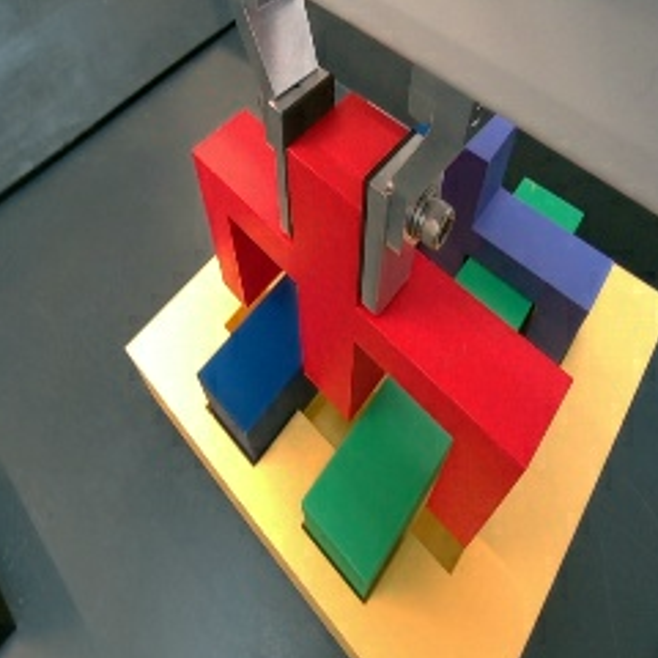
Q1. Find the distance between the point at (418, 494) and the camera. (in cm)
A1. 18.2 centimetres, roughly.

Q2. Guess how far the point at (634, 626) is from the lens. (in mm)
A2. 232 millimetres.

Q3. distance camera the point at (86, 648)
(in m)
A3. Roughly 0.231 metres from the viewpoint.

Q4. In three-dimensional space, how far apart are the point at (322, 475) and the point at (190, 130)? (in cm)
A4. roughly 32.8 centimetres

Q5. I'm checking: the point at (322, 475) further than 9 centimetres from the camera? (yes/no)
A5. yes

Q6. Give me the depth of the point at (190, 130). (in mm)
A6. About 416 millimetres from the camera.

